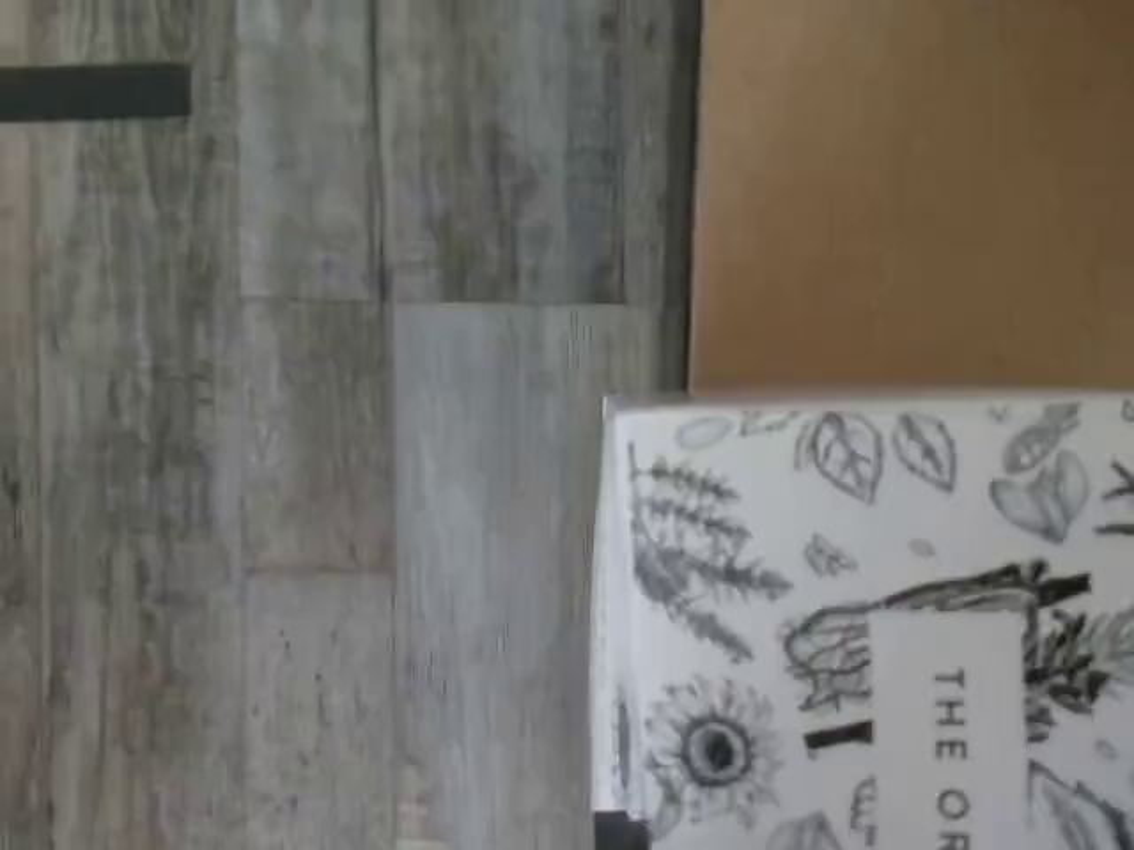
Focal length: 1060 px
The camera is thirty-eight centimetres above the floor.
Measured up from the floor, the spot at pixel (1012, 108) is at eight centimetres.
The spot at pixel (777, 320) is eight centimetres above the floor.
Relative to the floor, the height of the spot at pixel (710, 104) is seven centimetres.
